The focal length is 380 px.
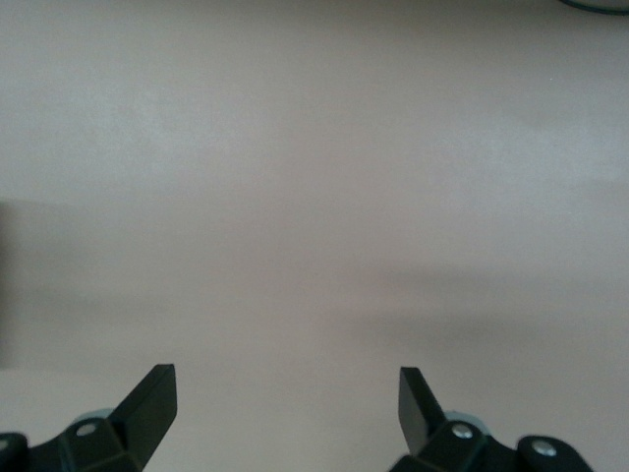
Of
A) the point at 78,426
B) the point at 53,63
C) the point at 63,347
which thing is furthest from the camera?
the point at 63,347

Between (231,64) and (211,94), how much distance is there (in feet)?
0.16

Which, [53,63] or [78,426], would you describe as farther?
[53,63]

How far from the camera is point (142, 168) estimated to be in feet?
1.75

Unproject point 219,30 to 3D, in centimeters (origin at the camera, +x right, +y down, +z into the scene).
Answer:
(-13.3, -28.1, 51.4)

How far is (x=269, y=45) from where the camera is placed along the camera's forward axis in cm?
51.8

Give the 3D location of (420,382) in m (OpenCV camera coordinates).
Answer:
(0.036, 0.050, 0.132)

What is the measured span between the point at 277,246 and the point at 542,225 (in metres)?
0.39

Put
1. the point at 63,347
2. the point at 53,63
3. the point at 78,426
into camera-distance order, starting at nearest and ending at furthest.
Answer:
the point at 78,426 < the point at 53,63 < the point at 63,347

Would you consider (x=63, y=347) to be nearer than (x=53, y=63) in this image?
No

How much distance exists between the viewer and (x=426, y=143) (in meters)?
0.54

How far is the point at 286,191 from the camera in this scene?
54.2 cm

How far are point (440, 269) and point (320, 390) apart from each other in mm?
258

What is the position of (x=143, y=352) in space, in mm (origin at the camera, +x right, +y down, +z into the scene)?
(-259, 172, 566)

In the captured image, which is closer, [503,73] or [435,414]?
[435,414]

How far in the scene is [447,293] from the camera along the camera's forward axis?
0.57 metres

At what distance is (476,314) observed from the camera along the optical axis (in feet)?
1.88

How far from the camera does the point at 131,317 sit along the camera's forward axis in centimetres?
55.9

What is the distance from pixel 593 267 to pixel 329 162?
0.43m

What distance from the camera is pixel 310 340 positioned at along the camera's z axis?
0.57m

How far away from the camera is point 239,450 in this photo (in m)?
0.59

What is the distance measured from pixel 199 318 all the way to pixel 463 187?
1.414 ft

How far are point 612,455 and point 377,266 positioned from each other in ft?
1.61
